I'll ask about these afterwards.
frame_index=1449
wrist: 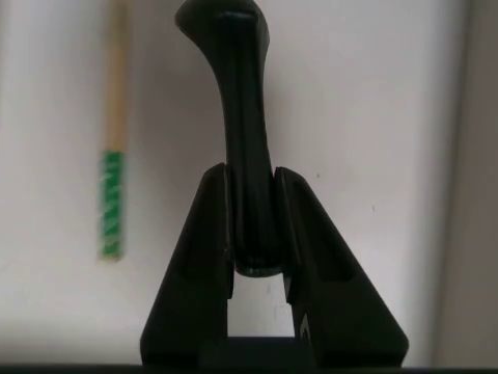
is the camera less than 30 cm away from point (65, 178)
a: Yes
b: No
a

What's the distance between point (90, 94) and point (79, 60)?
2.4 cm

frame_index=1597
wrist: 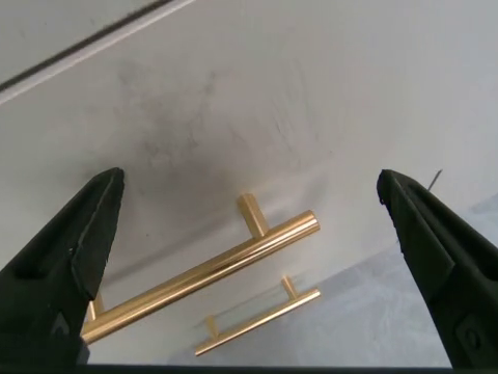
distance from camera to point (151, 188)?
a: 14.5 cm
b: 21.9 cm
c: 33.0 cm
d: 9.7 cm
a

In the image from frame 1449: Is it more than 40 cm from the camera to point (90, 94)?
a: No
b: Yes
a

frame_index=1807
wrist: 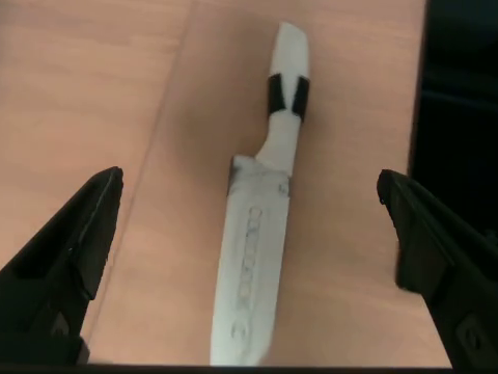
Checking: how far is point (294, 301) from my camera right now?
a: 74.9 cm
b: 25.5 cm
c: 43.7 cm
b

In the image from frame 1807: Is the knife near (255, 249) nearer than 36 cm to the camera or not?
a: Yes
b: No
a

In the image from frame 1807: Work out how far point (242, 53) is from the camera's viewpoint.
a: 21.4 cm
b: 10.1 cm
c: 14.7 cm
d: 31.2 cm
d

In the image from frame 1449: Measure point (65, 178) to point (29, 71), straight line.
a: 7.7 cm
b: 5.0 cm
a

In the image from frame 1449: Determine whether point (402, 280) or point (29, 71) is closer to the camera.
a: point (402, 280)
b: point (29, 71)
b

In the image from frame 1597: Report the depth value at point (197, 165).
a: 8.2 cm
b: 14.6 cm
b

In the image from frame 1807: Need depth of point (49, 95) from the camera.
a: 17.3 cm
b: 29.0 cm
b

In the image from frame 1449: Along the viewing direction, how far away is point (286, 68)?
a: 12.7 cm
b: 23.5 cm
b

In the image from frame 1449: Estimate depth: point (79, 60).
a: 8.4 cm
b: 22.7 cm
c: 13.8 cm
b

